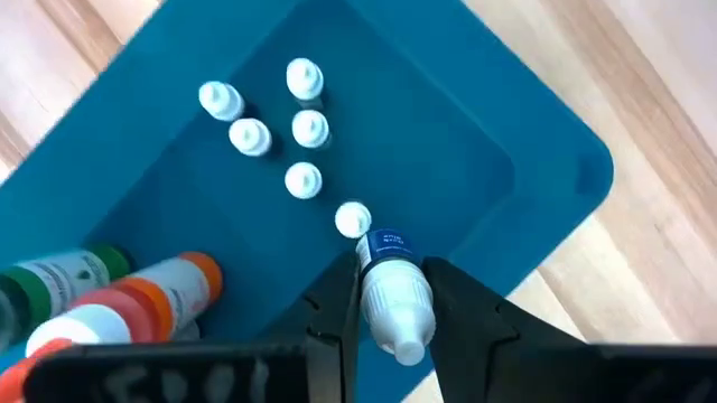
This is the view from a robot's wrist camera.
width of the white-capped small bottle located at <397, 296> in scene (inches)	0.7
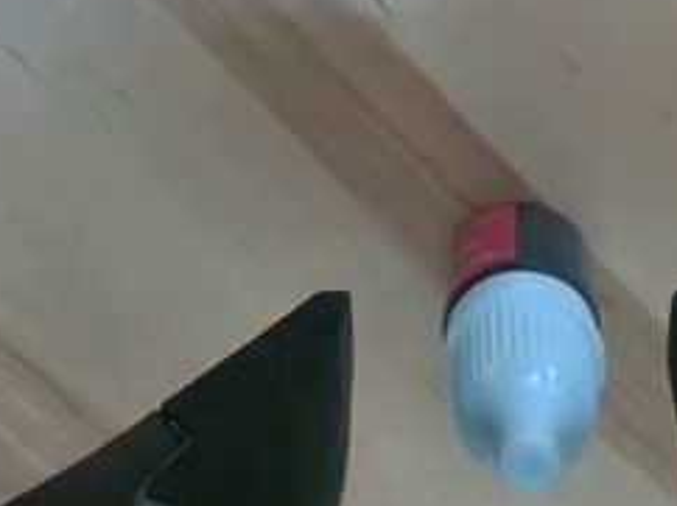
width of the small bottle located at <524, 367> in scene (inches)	0.7
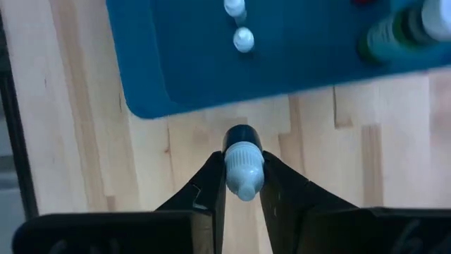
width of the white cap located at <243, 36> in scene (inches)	0.7
